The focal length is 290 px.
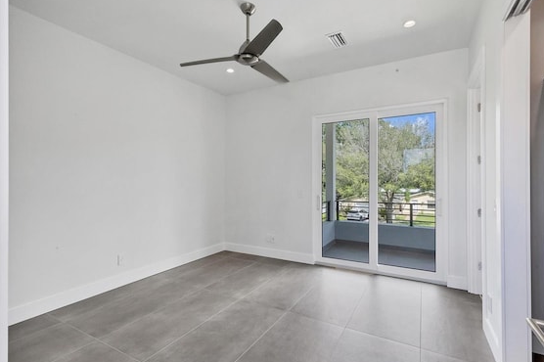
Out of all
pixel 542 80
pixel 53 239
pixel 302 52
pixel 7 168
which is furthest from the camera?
pixel 302 52

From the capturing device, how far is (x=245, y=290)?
11.4 feet

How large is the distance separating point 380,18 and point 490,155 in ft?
5.46

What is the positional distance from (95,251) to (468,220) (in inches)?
172

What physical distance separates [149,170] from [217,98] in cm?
196

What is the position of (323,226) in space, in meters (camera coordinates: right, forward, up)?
(0.81, 4.52, -0.72)

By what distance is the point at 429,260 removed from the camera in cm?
377

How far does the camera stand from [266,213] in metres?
4.91

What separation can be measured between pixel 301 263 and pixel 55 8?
13.9 ft

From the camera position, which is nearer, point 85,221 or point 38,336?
point 38,336

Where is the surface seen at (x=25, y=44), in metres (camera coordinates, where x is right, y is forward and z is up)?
(-2.35, 2.74, 1.30)

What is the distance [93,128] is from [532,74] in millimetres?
4152

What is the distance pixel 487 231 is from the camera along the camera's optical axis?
2354 mm

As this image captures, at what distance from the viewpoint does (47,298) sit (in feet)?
9.59

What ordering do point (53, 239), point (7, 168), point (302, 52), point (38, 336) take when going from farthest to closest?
point (302, 52) → point (53, 239) → point (38, 336) → point (7, 168)

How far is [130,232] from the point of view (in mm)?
3735

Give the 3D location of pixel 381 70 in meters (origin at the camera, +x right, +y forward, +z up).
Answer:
(1.51, 3.95, 1.53)

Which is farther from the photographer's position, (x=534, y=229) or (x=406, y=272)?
(x=406, y=272)

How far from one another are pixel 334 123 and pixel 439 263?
2.39 metres

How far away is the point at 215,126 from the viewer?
5.17 metres

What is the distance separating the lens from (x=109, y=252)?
3.48 metres

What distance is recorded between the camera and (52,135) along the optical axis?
296 centimetres

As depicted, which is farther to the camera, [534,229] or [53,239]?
[53,239]
